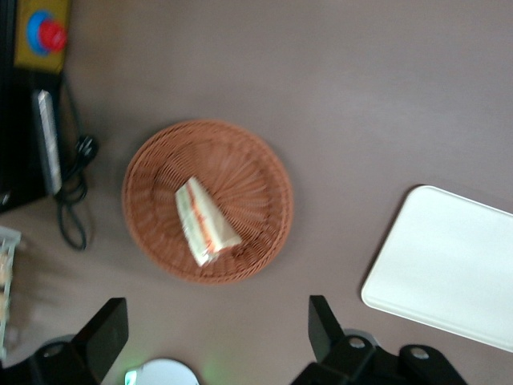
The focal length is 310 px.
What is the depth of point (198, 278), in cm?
57.6
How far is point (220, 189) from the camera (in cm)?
56.4
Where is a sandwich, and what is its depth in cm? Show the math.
Location: (203, 222)
Edges: (184, 233), (217, 208)
Apparent size = √((217 − 184)² + (233 − 208)²) = 41 px
True size ≈ 7.0 cm
Depth = focal length × true size ÷ apparent size = 310 × 7.0 ÷ 41 = 52.9 cm
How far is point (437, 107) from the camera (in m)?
0.523
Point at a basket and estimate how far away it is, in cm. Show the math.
Location: (260, 168)
Edges: (130, 162), (285, 240)
Apparent size = √((285 − 130)² + (240 − 162)²) = 174 px
True size ≈ 29.4 cm
Depth = focal length × true size ÷ apparent size = 310 × 29.4 ÷ 174 = 52.4 cm
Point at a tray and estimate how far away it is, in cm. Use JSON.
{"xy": [449, 265], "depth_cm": 59.8}
